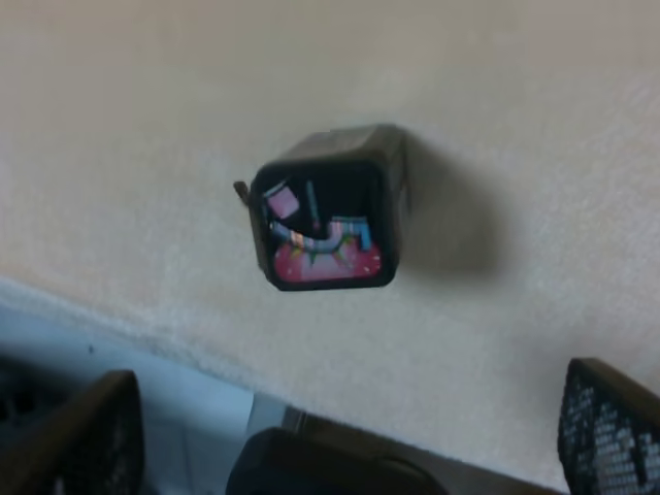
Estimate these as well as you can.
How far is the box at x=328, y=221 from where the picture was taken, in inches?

7.4 inches

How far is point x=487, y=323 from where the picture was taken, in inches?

10.6 inches

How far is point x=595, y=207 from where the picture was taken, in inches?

9.8 inches

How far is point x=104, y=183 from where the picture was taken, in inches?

11.3 inches

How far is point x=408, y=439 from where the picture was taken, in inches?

11.6 inches

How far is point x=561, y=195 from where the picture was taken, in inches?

9.8 inches

